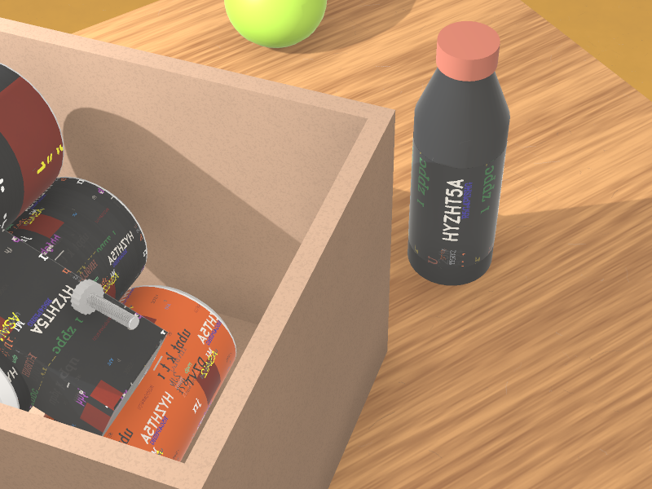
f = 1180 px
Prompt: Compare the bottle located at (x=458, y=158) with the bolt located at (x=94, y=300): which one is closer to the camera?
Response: The bolt is nearer the lens.

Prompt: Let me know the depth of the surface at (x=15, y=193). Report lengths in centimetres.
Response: Close to 51.4 centimetres.

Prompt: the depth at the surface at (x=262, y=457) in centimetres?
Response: 44.5 centimetres.

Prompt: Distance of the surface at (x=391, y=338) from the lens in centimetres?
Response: It's about 63.8 centimetres away.

